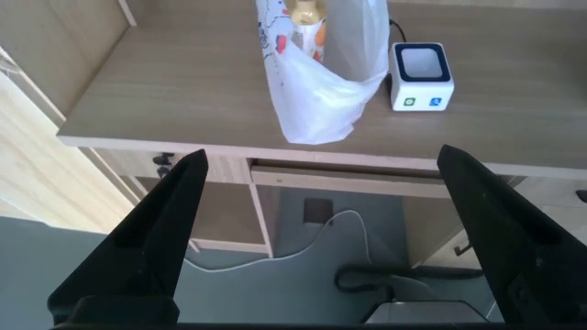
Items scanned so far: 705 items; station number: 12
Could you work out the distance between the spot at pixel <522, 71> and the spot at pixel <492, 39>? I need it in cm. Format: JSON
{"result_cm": 10.6}
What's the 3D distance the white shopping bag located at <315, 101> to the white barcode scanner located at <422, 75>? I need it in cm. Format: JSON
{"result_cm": 22.3}
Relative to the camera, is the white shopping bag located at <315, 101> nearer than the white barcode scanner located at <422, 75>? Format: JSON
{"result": true}
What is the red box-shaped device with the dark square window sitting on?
The device is white, not red; it's on the desk.
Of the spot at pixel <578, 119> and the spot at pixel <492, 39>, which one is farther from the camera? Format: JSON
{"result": "spot at pixel <492, 39>"}
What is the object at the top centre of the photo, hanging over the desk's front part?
A white plastic bag
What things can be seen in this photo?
Desk, plastic bag, bottle, white boxy device, drawers, cables, gripper fingers
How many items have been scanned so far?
So far, 705 items have been scanned.
